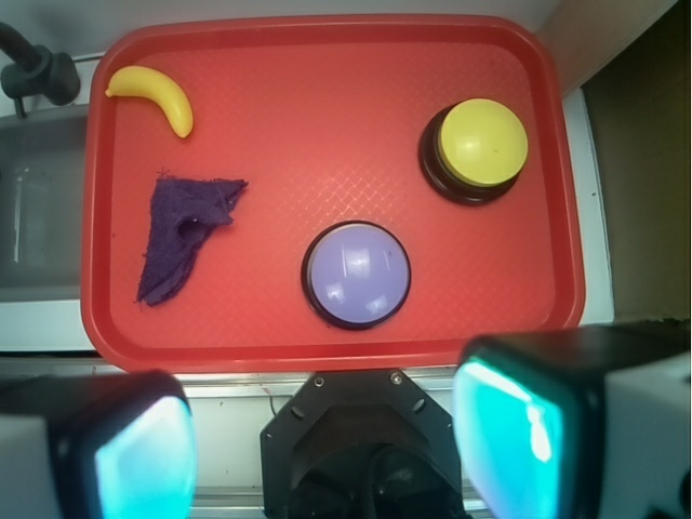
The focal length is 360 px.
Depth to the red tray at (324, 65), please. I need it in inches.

About 12.2in

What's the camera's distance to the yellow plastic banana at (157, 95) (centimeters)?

About 28.9cm

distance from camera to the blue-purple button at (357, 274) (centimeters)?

About 26.3cm

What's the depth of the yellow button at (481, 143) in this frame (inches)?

About 10.6in

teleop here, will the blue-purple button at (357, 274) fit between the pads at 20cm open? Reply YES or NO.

YES

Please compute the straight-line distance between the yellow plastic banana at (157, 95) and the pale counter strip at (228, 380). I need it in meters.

About 0.243m

